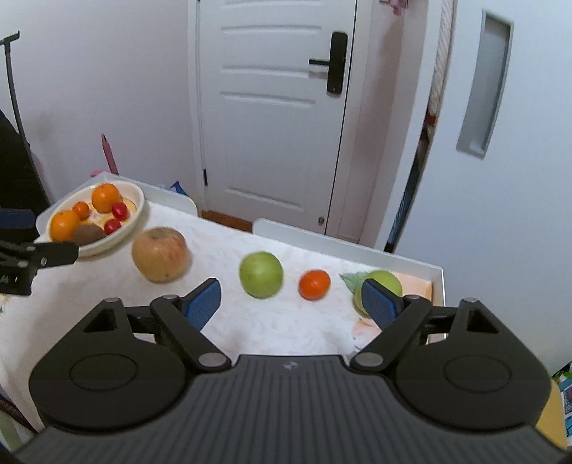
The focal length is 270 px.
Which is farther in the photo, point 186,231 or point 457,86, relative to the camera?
point 186,231

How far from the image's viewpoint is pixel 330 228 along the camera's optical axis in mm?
1454

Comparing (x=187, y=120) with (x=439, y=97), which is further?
(x=187, y=120)

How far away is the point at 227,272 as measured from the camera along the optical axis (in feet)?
1.130

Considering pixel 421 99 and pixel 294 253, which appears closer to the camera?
pixel 421 99

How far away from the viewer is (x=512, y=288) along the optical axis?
0.365 meters

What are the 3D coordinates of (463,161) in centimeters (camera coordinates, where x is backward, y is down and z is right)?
(-29.7, -8.2, 23.6)

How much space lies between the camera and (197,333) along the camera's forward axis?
0.226 ft

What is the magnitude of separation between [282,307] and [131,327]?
24.2 cm

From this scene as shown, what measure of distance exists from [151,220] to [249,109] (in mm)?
968

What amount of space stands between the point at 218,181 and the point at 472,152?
1.435 metres

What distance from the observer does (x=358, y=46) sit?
872mm

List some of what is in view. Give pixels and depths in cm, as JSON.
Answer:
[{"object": "small orange fruit", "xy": [314, 283], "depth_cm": 30.5}, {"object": "green apple", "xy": [261, 274], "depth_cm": 29.6}, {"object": "brown kiwi", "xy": [89, 233], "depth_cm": 31.3}]

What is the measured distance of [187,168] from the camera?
1.457m

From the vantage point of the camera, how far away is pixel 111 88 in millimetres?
793

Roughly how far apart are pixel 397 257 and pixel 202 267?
26.2 centimetres

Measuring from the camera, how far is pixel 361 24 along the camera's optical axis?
2.666 ft

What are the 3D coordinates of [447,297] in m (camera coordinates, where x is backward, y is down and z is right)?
(-0.432, 0.144, 0.303)
